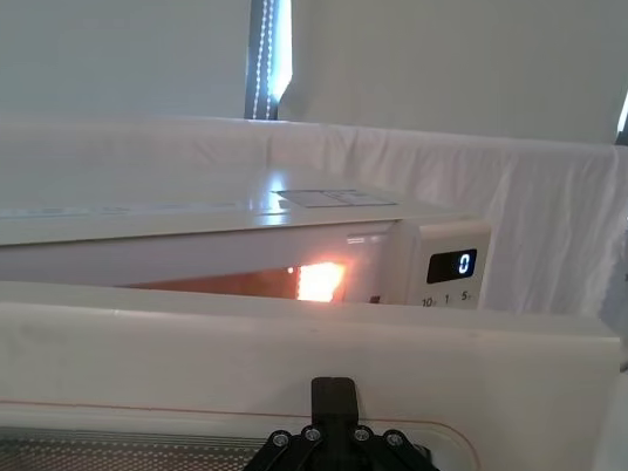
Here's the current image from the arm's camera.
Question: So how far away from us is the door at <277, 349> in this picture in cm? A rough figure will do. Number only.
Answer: 17

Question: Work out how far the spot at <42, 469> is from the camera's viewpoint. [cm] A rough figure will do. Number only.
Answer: 17

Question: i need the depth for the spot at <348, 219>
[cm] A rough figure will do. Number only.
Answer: 32

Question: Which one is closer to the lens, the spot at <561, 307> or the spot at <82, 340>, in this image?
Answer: spot at <82, 340>

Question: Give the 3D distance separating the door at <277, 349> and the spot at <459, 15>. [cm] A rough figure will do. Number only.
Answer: 111

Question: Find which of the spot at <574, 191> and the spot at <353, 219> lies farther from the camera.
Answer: spot at <574, 191>

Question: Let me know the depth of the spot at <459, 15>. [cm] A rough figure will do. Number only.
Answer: 107

